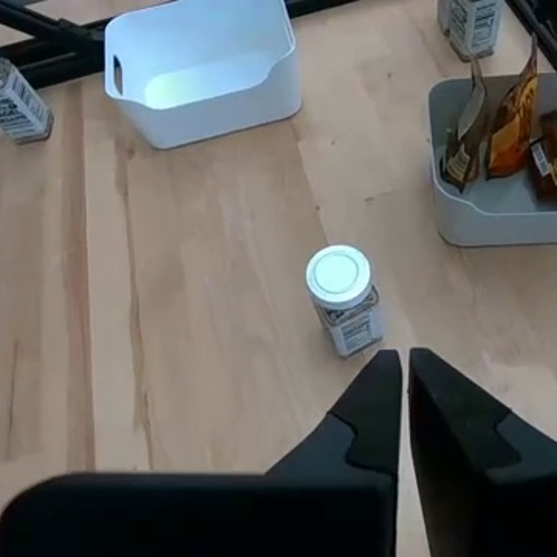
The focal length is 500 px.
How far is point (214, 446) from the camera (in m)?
0.400
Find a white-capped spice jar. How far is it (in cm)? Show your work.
Pixel: (339, 269)
Opposite edges: (316, 308), (375, 288)
Apparent span = sqrt((375 - 316)^2 + (308 - 288)^2) = 62 px
True span ≈ 4.3 cm
Distance = focal length * true span / apparent span = 500 * 4.3 / 62 = 34.7 cm
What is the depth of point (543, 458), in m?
0.061
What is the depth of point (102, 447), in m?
0.408
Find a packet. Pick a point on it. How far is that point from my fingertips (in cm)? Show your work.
Where the fingertips would meet: at (402, 366), depth ≈ 10.9 cm
Packet: at (460, 163), depth ≈ 45.3 cm
Forward = object depth - fingertip depth = 45.3 - 10.9 = 34.4 cm
Right of the fingertips ≈ 8.6 cm
Down from the fingertips ≈ -12.5 cm
Total distance = sqrt(forward^2 + right^2 + down^2) = sqrt(34.4^2 + 8.6^2 + (-12.5)^2) = 37.6 cm
